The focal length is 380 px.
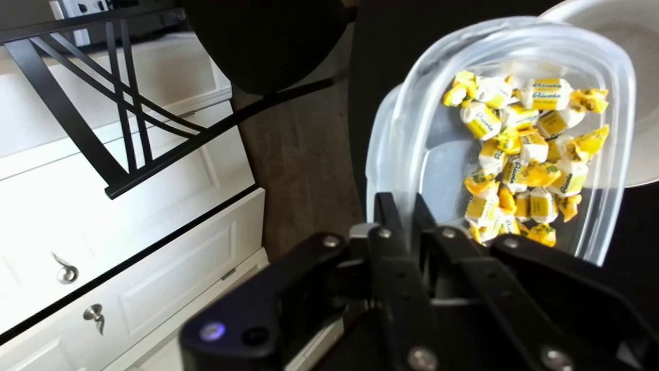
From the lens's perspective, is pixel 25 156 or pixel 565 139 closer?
pixel 565 139

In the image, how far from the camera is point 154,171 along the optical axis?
90.2 cm

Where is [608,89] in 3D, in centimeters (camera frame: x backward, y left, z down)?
(-17.8, -13.0, -4.6)

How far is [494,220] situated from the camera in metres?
0.190

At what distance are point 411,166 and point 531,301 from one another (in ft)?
0.274

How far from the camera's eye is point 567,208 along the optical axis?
0.189m

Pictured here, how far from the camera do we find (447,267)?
116mm

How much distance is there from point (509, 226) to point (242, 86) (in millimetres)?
919

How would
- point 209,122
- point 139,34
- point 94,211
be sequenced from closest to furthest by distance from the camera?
point 94,211
point 139,34
point 209,122

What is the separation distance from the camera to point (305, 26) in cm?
80.7

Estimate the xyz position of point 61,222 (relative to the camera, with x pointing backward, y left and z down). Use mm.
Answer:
(-1223, 876, 115)

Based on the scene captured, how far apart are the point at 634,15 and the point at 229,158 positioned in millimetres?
1600

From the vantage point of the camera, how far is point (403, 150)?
166mm

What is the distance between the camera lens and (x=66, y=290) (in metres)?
1.265

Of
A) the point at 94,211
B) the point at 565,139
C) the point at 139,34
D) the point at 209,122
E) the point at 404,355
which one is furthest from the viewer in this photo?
the point at 209,122

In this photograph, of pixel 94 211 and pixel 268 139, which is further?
pixel 268 139

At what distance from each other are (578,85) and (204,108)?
5.465ft

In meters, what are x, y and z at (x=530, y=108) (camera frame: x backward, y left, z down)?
(-0.180, -0.095, -0.037)

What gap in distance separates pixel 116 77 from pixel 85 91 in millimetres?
132

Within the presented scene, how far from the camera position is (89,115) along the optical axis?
1.035 meters

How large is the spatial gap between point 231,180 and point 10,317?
35.73 inches

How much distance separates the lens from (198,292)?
1.739m

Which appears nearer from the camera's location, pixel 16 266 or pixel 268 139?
pixel 16 266
